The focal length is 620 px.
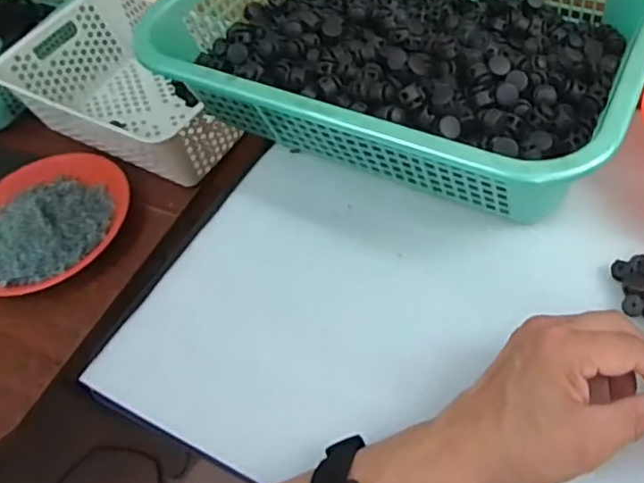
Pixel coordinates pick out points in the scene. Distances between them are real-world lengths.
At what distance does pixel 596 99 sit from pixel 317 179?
0.230 m

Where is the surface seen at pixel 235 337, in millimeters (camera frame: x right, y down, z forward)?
(-57, 65, 479)

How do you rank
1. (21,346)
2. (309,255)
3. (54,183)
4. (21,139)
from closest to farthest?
1. (309,255)
2. (21,346)
3. (54,183)
4. (21,139)

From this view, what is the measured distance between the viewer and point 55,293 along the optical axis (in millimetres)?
800

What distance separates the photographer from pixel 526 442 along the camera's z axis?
322 millimetres

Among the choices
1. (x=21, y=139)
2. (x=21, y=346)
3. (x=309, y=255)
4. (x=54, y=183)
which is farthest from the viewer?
(x=21, y=139)

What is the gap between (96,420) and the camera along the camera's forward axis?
1.231m

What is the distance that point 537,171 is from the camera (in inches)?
13.91

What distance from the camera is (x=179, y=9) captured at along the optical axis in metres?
0.537

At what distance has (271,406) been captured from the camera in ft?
1.498

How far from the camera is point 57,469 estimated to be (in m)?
1.226

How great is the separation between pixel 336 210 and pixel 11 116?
0.682 meters

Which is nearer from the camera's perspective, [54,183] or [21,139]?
[54,183]

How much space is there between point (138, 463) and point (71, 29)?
2.586ft

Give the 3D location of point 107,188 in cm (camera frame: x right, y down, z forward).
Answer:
(-26.6, -7.5, 86.7)

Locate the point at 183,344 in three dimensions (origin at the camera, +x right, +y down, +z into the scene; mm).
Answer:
(-92, 69, 481)

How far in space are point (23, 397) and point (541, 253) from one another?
0.565 metres

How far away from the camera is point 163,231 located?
82.7cm

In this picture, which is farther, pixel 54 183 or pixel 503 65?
pixel 54 183

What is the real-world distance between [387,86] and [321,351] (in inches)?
7.59

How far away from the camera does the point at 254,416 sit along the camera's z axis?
0.458m

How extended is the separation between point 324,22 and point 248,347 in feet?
0.865
